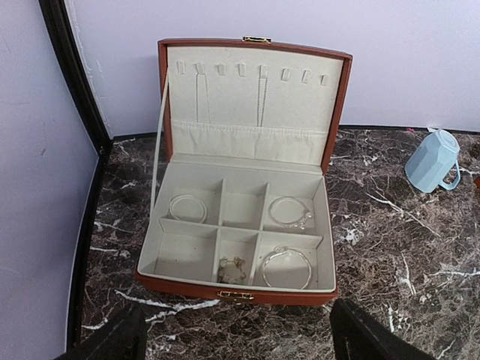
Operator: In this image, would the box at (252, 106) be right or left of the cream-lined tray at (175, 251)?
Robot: Right.
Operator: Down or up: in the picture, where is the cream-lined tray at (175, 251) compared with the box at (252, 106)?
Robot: Down.
